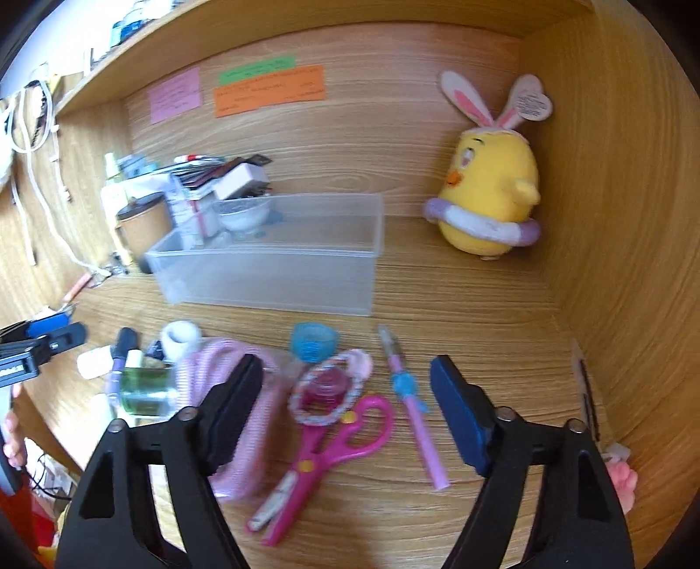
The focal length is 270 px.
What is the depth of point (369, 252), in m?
0.22
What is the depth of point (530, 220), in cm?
27.0
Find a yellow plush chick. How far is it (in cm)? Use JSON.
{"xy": [486, 192], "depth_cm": 26.2}
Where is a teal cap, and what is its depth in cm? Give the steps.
Location: (313, 342)
Edge pixels: (290, 341), (337, 345)
Size in pixels = sqrt((337 - 290)^2 + (345 - 341)^2) = 47 px
Real size: about 3.8 cm
Depth = focal length * real size / size in pixels = 270 * 3.8 / 47 = 21.8 cm
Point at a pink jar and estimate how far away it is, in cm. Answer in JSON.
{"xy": [326, 388], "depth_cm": 18.4}
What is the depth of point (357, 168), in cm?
41.9
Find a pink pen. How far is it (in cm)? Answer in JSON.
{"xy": [414, 407], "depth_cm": 17.5}
